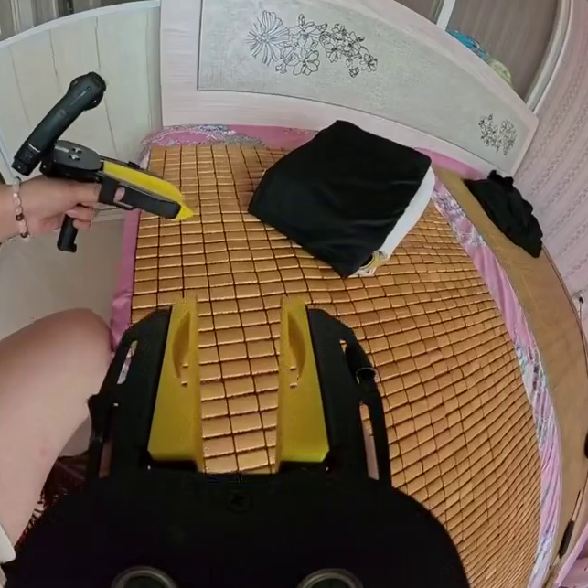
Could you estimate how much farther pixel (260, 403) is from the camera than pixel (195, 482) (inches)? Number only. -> 12.5
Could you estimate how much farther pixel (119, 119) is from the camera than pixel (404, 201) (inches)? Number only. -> 10.2
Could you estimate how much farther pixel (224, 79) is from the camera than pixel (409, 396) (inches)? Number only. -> 7.1
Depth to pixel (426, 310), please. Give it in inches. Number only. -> 22.2
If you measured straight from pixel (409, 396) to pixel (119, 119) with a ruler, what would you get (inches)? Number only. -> 51.4
